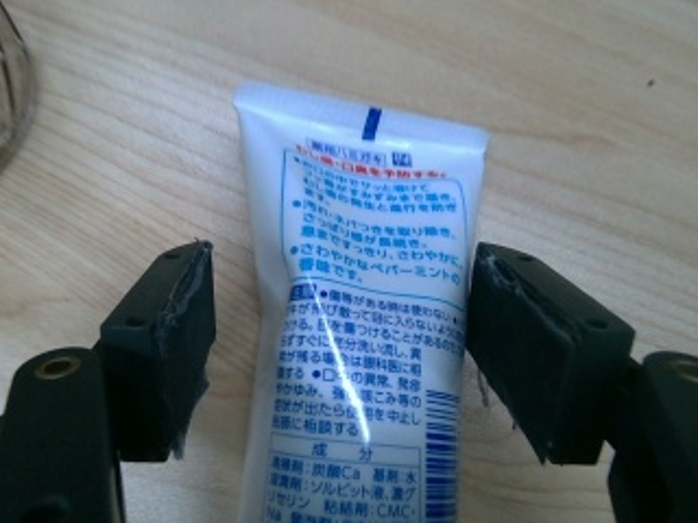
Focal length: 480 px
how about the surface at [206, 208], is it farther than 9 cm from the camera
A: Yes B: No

A

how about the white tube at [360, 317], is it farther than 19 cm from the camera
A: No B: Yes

A

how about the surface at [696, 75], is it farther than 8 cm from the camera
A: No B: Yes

B

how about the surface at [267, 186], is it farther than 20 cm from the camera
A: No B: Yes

A

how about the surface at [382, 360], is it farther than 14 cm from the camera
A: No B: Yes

A

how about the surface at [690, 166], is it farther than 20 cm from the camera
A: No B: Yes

A

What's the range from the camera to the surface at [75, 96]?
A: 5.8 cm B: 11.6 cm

B

